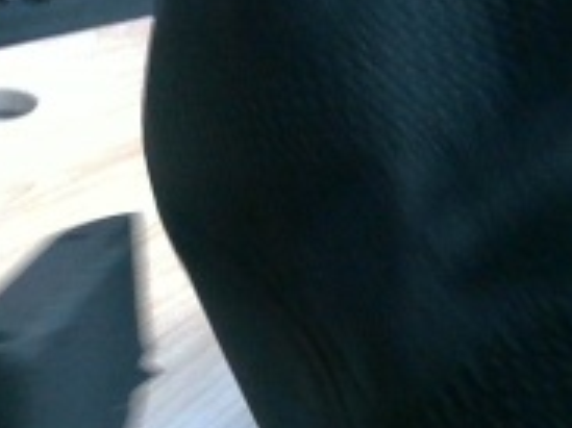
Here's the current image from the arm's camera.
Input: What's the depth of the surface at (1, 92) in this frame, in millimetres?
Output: 504 mm.
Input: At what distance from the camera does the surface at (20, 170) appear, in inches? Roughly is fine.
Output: 17 in.
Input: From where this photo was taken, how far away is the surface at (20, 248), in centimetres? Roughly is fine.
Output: 36 cm.
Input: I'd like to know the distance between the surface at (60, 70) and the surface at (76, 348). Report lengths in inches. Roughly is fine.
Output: 20 in.
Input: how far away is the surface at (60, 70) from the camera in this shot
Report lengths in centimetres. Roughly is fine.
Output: 55 cm.
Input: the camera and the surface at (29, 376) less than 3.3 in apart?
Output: Yes.
